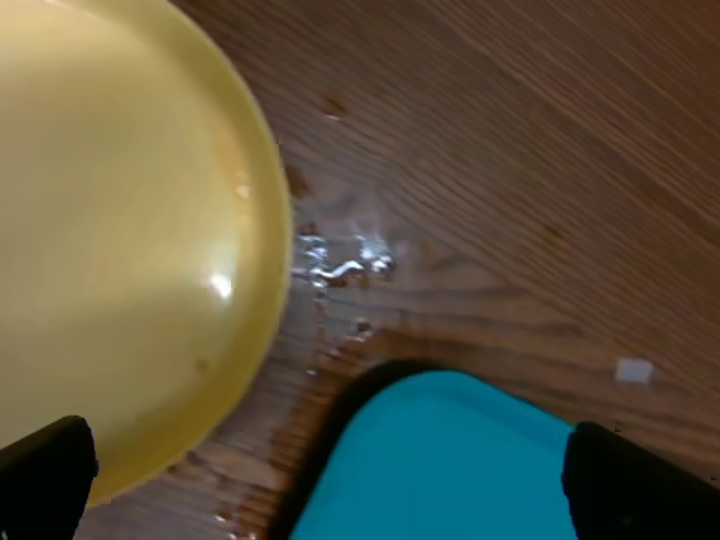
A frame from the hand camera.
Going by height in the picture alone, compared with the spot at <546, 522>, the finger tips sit higher.
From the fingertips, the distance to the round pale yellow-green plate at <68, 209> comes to 5.3 inches.
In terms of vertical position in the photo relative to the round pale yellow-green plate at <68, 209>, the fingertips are further down.
